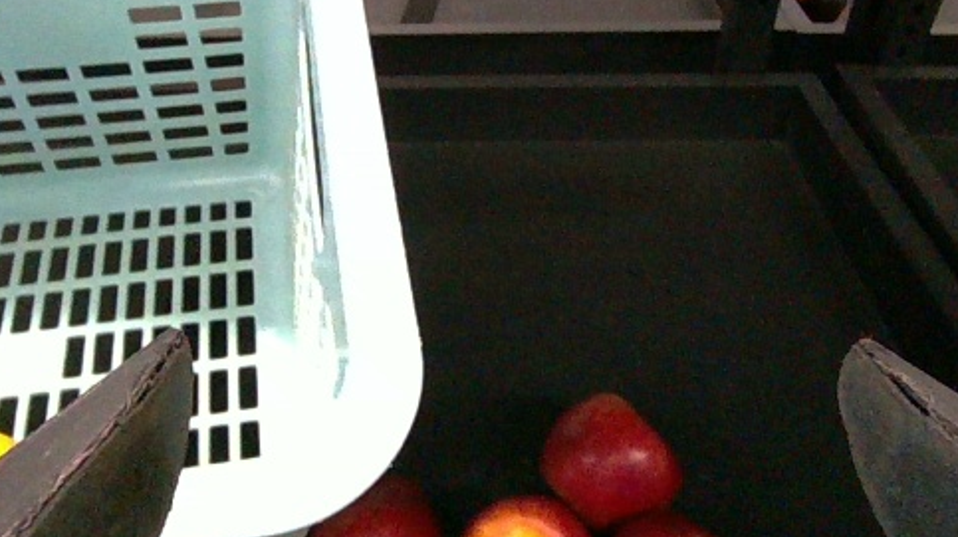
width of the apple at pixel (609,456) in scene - 0.069 metres.
